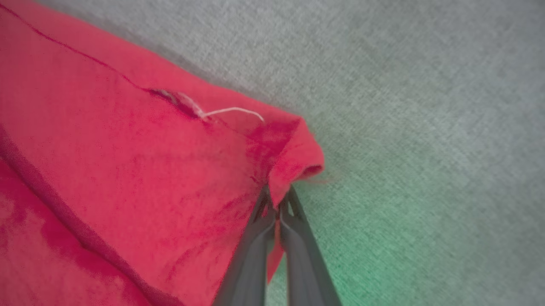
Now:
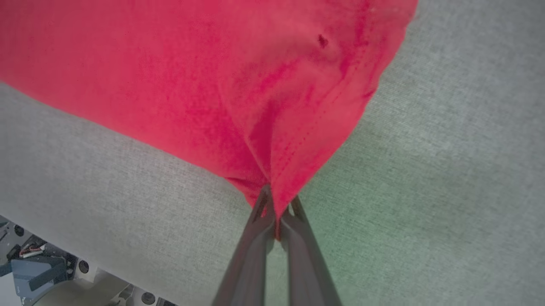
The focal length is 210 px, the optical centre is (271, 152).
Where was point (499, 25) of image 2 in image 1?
out of view
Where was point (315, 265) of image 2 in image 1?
on the gripper
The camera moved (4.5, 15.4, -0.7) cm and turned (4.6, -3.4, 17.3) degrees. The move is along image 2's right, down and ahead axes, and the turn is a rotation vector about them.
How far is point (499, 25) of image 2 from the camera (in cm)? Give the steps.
In image 1: out of view, so can't triangulate
Depth by eye ≈ 9.5 cm
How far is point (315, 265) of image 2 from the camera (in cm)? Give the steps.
In image 1: it moves with the camera, so can't triangulate
Depth by eye ≈ 5.9 cm
